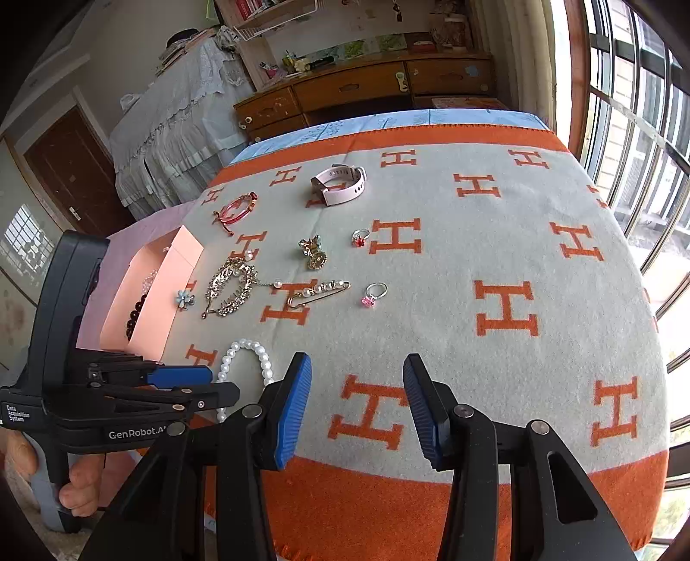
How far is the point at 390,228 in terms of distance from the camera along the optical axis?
238mm

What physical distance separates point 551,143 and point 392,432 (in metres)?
0.43

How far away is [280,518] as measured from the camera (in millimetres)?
124

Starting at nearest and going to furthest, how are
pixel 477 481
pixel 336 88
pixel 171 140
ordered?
pixel 477 481 → pixel 336 88 → pixel 171 140

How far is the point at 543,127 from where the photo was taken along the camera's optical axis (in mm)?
300

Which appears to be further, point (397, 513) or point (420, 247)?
point (420, 247)

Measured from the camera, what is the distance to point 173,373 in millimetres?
163

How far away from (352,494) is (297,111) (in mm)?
1316

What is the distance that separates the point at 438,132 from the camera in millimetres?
333

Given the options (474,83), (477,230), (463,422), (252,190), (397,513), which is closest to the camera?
(463,422)

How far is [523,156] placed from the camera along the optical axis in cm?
25.7

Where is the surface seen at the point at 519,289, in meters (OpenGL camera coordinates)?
(0.121, 0.005, -0.170)

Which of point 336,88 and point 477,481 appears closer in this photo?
point 477,481

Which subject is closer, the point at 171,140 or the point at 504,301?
the point at 504,301

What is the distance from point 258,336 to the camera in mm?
211

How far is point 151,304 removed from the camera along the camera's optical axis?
0.751 feet

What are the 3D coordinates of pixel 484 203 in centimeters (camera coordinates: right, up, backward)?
(12.6, 9.2, -22.7)

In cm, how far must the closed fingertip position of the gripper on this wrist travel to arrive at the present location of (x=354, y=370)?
4.6

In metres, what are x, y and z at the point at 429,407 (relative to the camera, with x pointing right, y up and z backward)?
(0.024, -0.036, -0.079)

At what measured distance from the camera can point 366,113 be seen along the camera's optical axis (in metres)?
0.97

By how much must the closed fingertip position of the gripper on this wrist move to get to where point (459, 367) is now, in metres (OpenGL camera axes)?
(0.064, -0.008, -0.026)

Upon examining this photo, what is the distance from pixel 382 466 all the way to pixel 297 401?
8.3 cm

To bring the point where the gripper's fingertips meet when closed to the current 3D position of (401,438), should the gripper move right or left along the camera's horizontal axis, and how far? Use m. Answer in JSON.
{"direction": "right", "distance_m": 0.025}

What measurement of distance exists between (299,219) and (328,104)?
3.247ft

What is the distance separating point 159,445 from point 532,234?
10.84 inches

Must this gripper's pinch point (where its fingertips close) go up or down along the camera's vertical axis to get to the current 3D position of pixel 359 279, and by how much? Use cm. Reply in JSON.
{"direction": "up", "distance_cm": 5.0}

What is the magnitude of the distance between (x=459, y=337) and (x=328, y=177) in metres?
0.25
